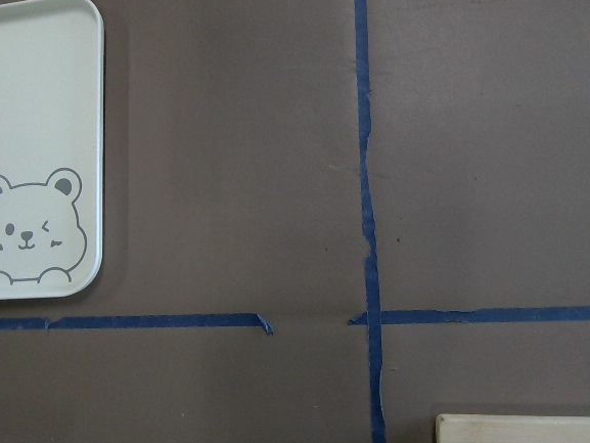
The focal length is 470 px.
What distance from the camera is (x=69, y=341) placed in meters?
0.390

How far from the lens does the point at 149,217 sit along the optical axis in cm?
39.4

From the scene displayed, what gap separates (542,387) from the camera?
1.095 ft

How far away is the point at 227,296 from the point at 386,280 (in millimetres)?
124

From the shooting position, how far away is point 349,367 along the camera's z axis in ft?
1.164

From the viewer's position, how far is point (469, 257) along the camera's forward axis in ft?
1.158

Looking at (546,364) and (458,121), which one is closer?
(546,364)

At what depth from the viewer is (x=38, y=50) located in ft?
1.414

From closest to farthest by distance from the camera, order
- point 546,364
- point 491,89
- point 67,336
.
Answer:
1. point 546,364
2. point 491,89
3. point 67,336

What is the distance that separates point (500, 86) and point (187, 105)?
0.830 ft

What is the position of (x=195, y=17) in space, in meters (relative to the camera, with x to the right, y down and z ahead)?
(-0.087, -0.179, 0.413)

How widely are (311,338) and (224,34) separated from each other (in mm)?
265

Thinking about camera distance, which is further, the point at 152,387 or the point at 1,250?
the point at 1,250

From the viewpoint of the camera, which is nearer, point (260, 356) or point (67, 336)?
point (260, 356)

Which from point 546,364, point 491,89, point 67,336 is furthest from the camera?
point 67,336

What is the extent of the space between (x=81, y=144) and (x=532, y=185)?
1.213ft

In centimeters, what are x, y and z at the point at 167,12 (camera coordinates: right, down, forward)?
(-11.4, -18.6, 41.8)

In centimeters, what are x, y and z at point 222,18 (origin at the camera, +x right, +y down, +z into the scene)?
(-6.3, -17.6, 40.9)

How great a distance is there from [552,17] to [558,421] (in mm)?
297

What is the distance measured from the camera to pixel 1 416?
1.278 feet

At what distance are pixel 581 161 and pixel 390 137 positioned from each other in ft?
0.458

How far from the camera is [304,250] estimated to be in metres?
0.372

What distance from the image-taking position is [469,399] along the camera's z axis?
340 mm
